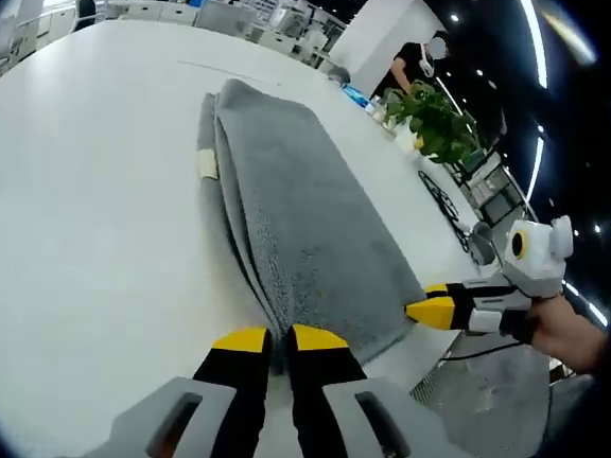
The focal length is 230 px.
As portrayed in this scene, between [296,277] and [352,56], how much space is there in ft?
10.899

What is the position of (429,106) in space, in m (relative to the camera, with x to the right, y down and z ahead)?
(0.424, -0.404, 0.587)

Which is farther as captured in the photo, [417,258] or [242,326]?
[417,258]

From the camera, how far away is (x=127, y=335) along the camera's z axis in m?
0.082

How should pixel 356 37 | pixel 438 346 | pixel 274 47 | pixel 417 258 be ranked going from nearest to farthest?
pixel 438 346
pixel 417 258
pixel 274 47
pixel 356 37

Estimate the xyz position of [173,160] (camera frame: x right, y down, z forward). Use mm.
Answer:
(-111, -58, 159)

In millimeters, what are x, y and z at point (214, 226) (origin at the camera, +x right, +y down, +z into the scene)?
(-64, -2, 150)

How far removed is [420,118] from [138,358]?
2.762 feet

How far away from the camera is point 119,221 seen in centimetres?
11.0

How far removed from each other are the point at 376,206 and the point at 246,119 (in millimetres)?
205

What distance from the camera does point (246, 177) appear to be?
0.547ft

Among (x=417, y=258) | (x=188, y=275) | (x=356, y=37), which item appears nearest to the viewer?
(x=188, y=275)

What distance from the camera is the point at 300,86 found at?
0.467 m

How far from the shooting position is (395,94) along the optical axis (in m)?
0.662

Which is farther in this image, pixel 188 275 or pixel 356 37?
pixel 356 37

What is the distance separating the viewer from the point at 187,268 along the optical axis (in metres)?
0.124

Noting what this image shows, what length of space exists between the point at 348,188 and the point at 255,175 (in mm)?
111

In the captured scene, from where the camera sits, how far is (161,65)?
232mm

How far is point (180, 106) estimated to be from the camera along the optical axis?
20.1 cm

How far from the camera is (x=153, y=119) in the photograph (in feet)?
0.553

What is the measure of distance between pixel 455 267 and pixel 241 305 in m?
0.443

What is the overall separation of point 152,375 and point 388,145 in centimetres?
65.9
